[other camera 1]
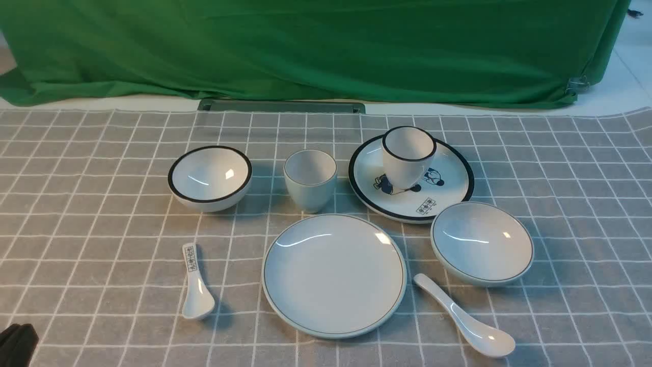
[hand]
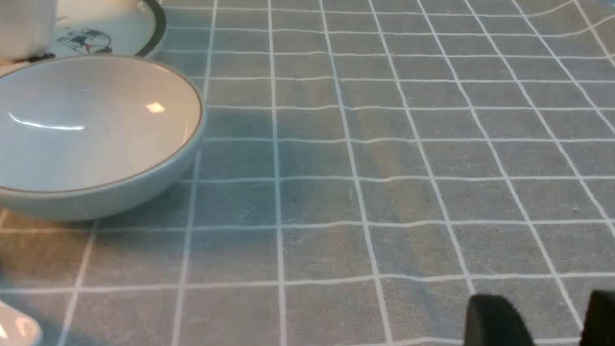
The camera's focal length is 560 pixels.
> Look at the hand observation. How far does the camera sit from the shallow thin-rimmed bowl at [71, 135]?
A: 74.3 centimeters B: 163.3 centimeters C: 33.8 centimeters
C
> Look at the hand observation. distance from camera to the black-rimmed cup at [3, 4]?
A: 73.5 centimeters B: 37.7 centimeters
B
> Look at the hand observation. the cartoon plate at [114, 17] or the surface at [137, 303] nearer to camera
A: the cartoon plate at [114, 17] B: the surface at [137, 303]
B
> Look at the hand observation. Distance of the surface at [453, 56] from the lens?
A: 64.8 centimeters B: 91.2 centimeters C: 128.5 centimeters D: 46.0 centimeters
D
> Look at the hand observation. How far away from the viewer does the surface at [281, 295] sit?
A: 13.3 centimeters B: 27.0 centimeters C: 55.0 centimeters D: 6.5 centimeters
B
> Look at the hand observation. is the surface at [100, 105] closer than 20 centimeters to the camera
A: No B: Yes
A
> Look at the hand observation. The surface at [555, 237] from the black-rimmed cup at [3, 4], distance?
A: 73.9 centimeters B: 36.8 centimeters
B
